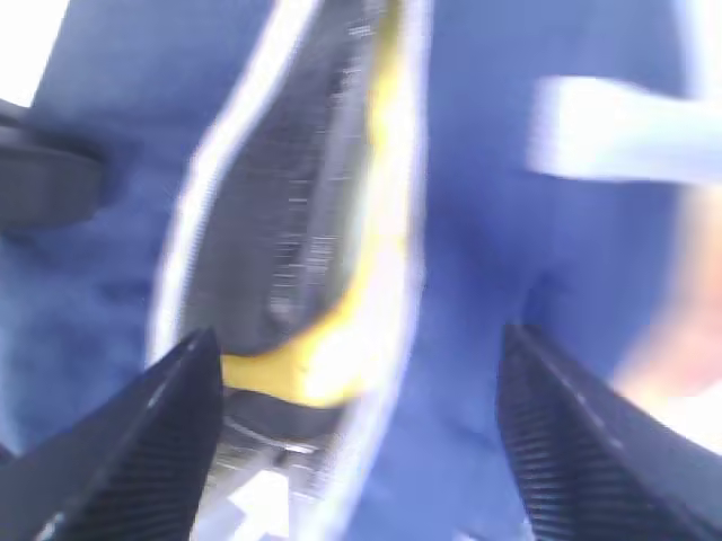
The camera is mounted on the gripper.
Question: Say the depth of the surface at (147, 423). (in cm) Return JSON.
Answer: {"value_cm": 8.2}

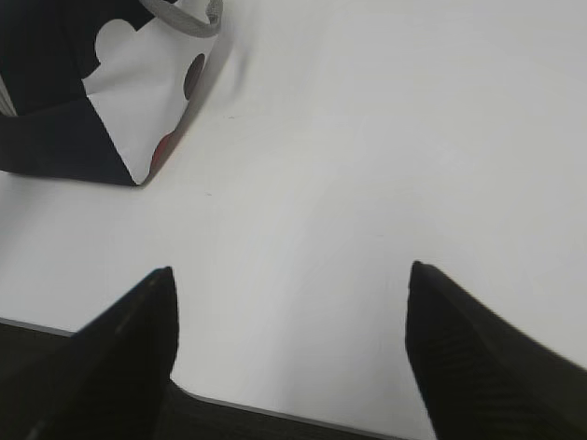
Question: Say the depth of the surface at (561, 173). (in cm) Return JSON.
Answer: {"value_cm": 42.1}

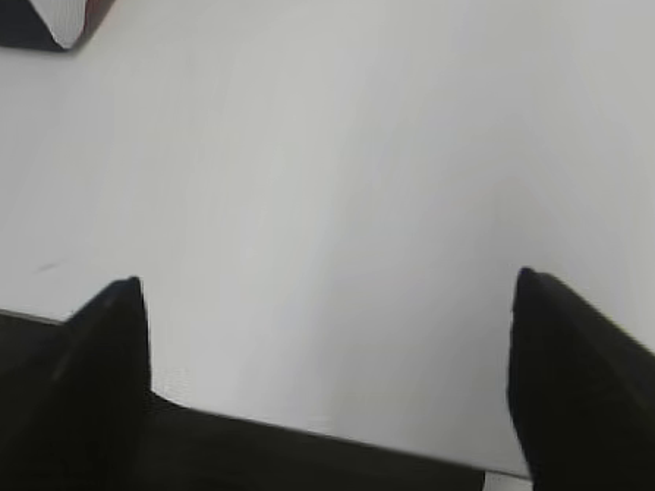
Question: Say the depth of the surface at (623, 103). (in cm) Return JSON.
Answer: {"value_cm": 35.6}

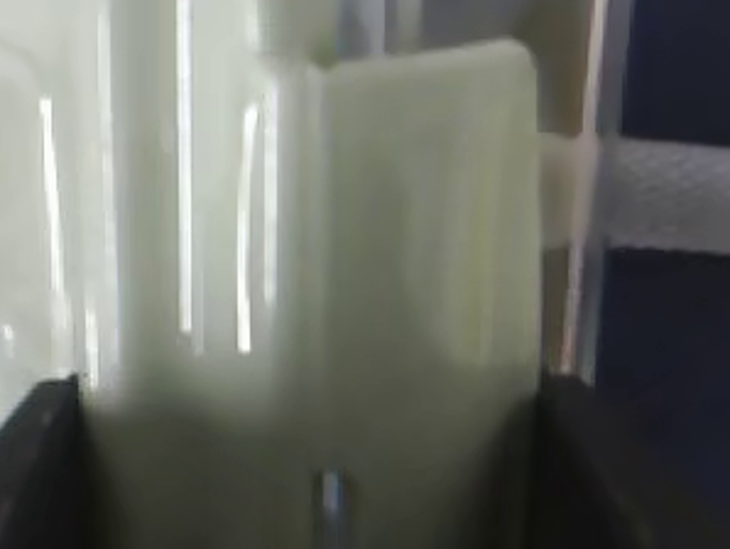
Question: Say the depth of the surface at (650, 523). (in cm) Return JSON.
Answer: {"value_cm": 9.0}

